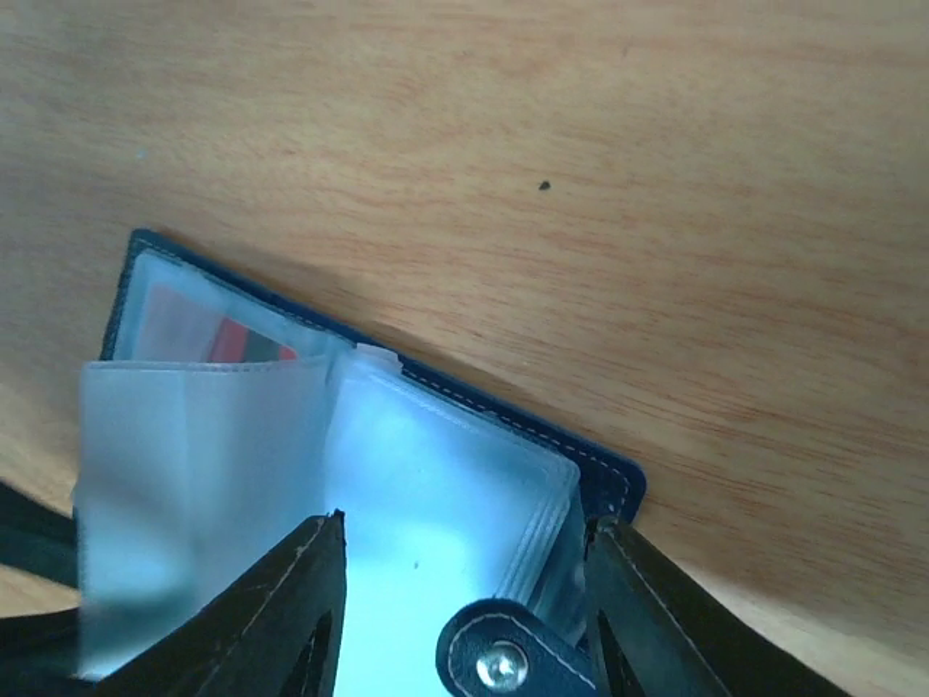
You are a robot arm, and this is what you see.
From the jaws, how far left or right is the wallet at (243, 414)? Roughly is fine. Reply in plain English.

Around 47 millimetres left.

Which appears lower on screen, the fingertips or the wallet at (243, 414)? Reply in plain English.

The fingertips are lower in the frame.

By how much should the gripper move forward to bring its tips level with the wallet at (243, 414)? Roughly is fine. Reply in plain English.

30 millimetres ahead.

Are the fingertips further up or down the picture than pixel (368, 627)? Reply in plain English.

In the picture, the fingertips appear further up.

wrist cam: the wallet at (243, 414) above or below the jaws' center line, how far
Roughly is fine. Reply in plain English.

6 millimetres up in the tool frame.

